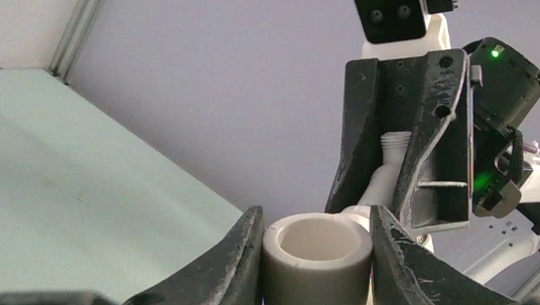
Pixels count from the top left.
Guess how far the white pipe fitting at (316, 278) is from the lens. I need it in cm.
11.7
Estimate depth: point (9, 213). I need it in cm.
54.7
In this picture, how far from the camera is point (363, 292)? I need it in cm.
12.4
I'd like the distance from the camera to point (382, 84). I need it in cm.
26.0
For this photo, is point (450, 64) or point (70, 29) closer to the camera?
point (450, 64)
